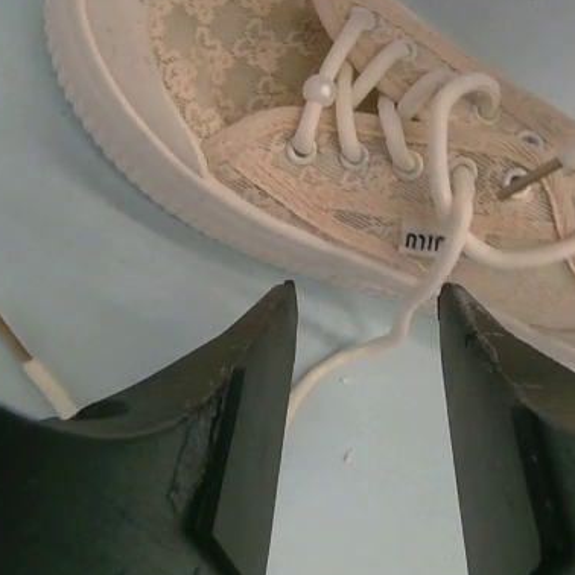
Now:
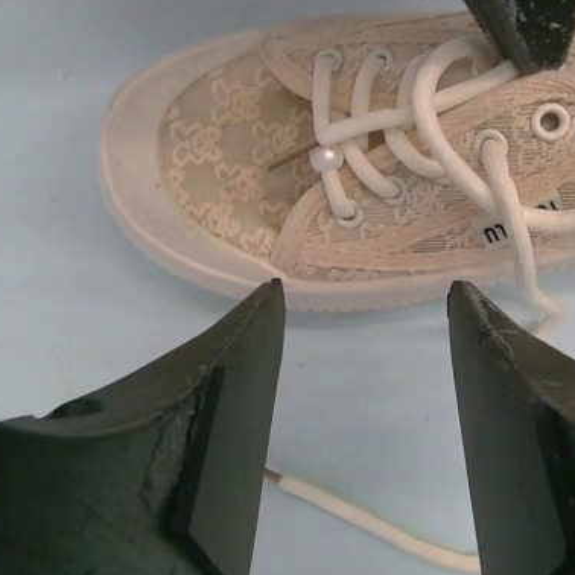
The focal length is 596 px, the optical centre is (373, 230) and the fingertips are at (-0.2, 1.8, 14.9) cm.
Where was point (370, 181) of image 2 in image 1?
[346, 136]
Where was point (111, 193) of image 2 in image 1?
out of view
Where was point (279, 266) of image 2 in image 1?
[206, 154]
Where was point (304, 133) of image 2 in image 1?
[288, 59]
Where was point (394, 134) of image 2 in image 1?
[390, 113]
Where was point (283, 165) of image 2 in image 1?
[255, 71]
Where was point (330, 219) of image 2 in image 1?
[284, 144]
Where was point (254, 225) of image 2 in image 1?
[208, 103]
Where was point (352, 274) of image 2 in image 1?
[267, 203]
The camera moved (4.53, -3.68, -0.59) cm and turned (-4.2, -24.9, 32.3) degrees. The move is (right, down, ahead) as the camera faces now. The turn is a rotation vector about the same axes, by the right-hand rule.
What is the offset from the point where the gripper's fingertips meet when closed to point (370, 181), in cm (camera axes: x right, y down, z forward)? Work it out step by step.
Same point in image 1: (346, 136)
Lens distortion: small
Without the rotation = (346, 136) rotated by (4.2, 24.9, -32.3) degrees = (539, 42)
Parallax in x = 539 - 370 = 169 px
Pixels from centre = 539 - 373 = 166 px
Depth = (focal length * move right - pixels from centre * move ahead) / parallax = (596 * 4.53 - 166 * (-0.59)) / 169 = (2699.88 - (-97.94)) / 169 = 2797.82 / 169 = 16.6 cm
Right of the camera = (x - centre x) * depth / focal length = (370 - 373) * 16.6 / 596 = -0.1 cm
Down from the camera = (y - centre y) * depth / focal length = (181 - 230) * 16.6 / 596 = -1.4 cm
From the fingertips = (right, down, depth) - fingertips = (-0.1, -1.4, 16.6) - (-0.2, 1.8, 14.9) = (0.1, -3.2, 1.7) cm
Between the fingers? no
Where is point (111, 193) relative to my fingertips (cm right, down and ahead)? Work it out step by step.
Same point in image 1: out of view, so can't triangulate
Estimated depth: about 18.7 cm
Right of the camera = (x - centre x) * depth / focal length = (111 - 373) * 18.7 / 596 = -8.2 cm
Down from the camera = (y - centre y) * depth / focal length = (193 - 230) * 18.7 / 596 = -1.2 cm
From the fingertips = (right, down, depth) - fingertips = (-8.2, -1.2, 18.7) - (-0.2, 1.8, 14.9) = (-8.0, -3.0, 3.8) cm
Between the fingers? no
